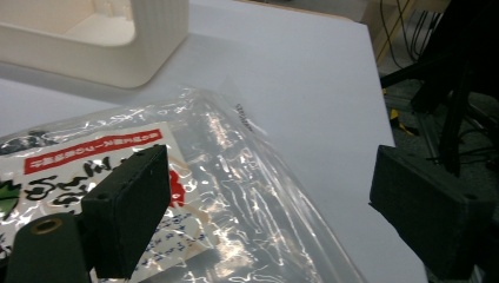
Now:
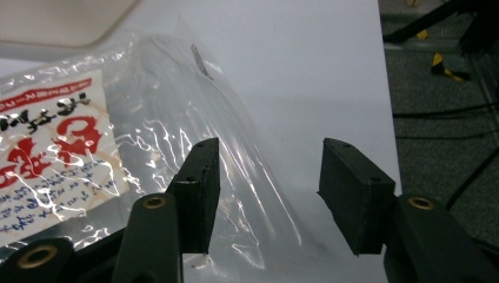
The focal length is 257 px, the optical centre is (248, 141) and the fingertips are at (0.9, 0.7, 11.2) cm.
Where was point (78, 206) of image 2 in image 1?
[176, 256]
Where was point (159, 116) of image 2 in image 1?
[231, 174]
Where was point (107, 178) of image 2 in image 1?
[198, 231]
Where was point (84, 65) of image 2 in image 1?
[149, 115]
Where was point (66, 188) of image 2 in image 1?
[162, 238]
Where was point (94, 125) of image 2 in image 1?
[177, 179]
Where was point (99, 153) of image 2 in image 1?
[187, 207]
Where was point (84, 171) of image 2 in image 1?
[176, 223]
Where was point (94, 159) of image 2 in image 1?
[183, 212]
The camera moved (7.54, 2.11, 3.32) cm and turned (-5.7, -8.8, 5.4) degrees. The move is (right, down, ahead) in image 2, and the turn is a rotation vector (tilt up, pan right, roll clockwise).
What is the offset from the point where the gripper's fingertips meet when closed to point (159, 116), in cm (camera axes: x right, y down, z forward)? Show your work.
Same point in image 1: (231, 174)
Lens distortion: small
Corrected for the turn = (231, 174) rotated by (5.7, 8.8, -5.4) degrees = (272, 148)
Shift in x = 272 - 159 = 113 px
Pixels from centre = 272 - 248 = 24 px
Depth = (focal length * move right - pixels from centre * move ahead) / shift = (257 * 7.54 - 24 * 3.32) / 113 = (1937.78 - 79.68) / 113 = 1858.1 / 113 = 16.4 cm
Right of the camera = (x - centre x) * depth / focal length = (159 - 248) * 16.4 / 257 = -5.7 cm
Down from the camera = (y - centre y) * depth / focal length = (116 - 141) * 16.4 / 257 = -1.6 cm
From the fingertips = (right, down, depth) - fingertips = (-5.7, -1.6, 16.4) - (0.9, 0.7, 11.2) = (-6.6, -2.3, 5.2) cm
Between the fingers? no
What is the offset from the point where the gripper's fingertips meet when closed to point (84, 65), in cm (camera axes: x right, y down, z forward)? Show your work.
Same point in image 1: (149, 115)
Lens distortion: small
Corrected for the turn = (149, 115) rotated by (5.7, 8.8, -5.4) degrees = (188, 98)
Shift in x = 188 - 84 = 104 px
Pixels from centre = 188 - 248 = -60 px
Depth = (focal length * move right - pixels from centre * move ahead) / shift = (257 * 7.54 - (-60) * 3.32) / 104 = (1937.78 - (-199.2)) / 104 = 2136.98 / 104 = 20.5 cm
Right of the camera: about -13.3 cm
Down from the camera: about -6.1 cm
From the fingertips = (right, down, depth) - fingertips = (-13.3, -6.1, 20.5) - (0.9, 0.7, 11.2) = (-14.2, -6.8, 9.3) cm
Between the fingers? no
